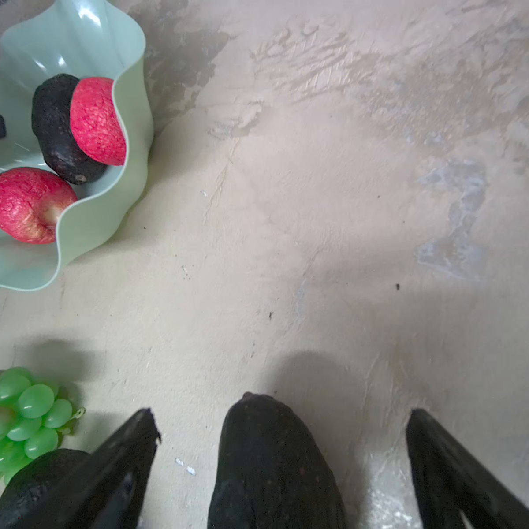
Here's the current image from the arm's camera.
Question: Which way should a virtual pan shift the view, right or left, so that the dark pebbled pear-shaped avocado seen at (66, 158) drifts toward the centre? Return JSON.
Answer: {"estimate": "left"}

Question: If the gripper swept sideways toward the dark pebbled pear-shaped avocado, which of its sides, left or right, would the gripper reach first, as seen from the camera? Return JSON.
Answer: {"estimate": "right"}

